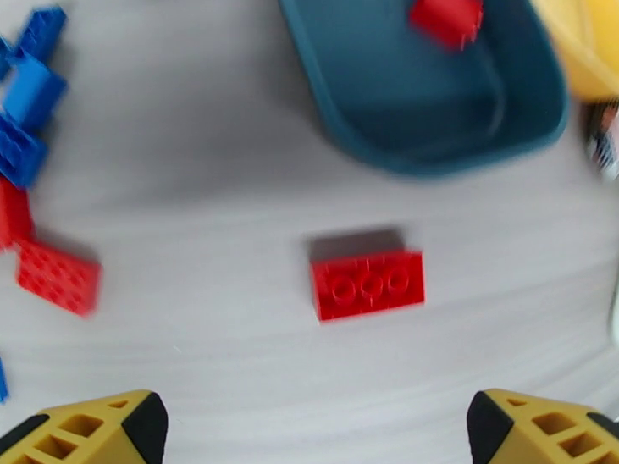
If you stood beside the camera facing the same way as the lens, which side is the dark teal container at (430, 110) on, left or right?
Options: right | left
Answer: right
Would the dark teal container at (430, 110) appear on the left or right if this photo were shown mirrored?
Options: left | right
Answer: left
